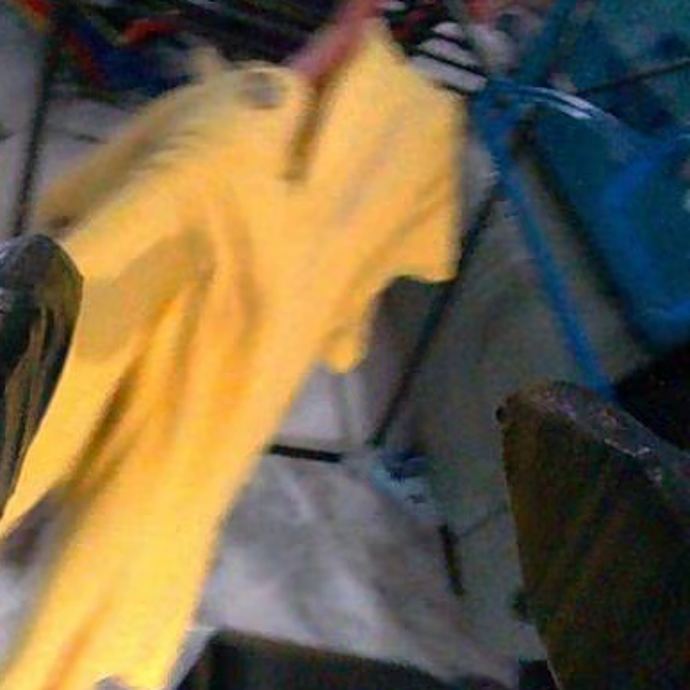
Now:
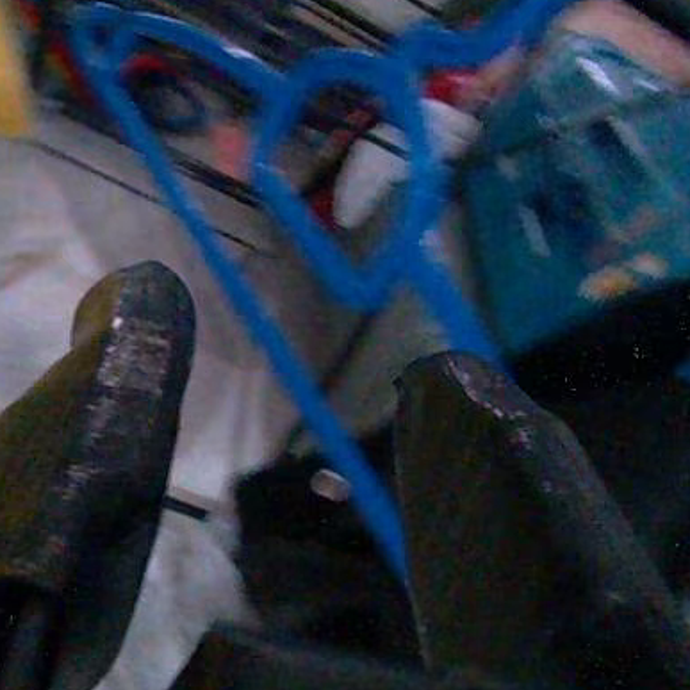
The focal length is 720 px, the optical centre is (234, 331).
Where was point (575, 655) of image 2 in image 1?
on the gripper
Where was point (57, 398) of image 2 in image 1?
on the gripper
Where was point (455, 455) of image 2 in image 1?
on the gripper
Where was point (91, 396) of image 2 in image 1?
on the gripper
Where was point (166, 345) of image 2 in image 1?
on the gripper
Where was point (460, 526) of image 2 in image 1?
on the gripper
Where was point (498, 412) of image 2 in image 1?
on the gripper
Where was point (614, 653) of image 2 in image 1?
on the gripper
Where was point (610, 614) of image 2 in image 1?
on the gripper
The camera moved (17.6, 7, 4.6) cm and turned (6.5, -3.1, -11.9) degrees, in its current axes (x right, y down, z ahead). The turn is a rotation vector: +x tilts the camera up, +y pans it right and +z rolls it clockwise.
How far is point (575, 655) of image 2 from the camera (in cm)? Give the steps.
Same point in image 1: it moves with the camera, so can't triangulate
Depth by eye ≈ 6.0 cm
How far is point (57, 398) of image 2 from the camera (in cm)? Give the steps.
Same point in image 1: it moves with the camera, so can't triangulate
Depth by eye ≈ 6.7 cm
